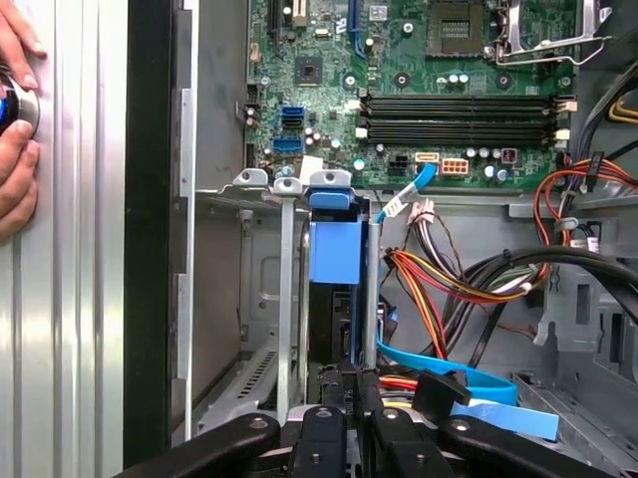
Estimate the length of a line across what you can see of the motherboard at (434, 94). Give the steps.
Real span ≈ 24.0 cm
Opposite edges: (247, 93), (569, 95)
Span in pixels = √((569 − 247)² + (95 − 93)²) = 322 px
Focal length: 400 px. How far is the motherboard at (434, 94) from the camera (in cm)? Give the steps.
Depth = focal length × real span / span in pixels = 400 × 24.0 / 322 = 29.8 cm
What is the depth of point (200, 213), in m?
0.234
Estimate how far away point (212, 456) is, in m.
0.089
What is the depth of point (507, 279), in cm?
29.7
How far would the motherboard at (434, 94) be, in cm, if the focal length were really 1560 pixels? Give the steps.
Depth = focal length × real span / span in pixels = 1560 × 24.0 / 322 = 116.3 cm
